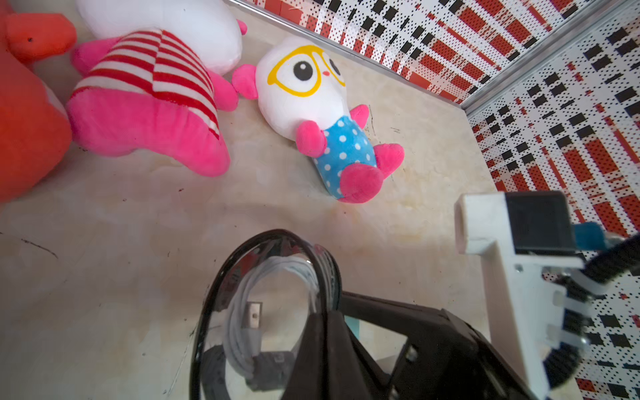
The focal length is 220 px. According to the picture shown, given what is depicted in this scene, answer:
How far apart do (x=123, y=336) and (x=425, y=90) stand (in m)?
0.68

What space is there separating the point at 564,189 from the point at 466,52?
1.192 feet

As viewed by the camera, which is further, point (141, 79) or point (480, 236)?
point (141, 79)

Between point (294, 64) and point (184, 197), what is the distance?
16.4 cm

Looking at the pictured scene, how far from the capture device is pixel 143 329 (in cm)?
16.6

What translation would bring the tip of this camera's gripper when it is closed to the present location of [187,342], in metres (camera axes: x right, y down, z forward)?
(-0.106, 0.055, 0.080)

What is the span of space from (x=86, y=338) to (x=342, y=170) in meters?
0.24

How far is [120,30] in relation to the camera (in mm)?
180

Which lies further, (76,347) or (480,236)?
(76,347)

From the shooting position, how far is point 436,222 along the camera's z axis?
38.2cm

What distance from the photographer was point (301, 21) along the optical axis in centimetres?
43.5

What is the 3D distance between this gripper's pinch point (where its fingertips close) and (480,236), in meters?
0.10

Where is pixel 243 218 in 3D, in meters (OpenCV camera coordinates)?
(-0.081, 0.020, 0.231)

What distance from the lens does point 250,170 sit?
25.4cm

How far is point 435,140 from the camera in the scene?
0.48 meters

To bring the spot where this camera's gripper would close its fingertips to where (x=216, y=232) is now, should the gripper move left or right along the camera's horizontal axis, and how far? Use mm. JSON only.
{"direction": "left", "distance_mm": 101}

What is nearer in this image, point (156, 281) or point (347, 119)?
point (156, 281)

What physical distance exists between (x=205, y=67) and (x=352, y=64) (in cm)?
30.7

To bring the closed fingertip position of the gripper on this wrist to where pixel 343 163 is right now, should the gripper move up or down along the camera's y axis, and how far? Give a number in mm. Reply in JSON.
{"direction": "up", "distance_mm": 86}

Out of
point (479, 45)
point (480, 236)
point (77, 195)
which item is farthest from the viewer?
point (479, 45)

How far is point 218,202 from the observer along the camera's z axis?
225 millimetres

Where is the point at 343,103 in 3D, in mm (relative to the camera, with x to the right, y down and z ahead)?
(23, -100, 256)

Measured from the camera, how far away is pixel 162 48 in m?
0.17

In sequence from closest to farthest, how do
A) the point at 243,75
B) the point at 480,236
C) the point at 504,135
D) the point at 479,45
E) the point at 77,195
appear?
the point at 480,236 < the point at 77,195 < the point at 243,75 < the point at 479,45 < the point at 504,135

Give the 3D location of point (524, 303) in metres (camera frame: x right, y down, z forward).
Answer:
(0.101, 0.050, 0.113)

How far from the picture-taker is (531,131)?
0.55m

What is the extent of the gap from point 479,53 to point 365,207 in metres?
0.51
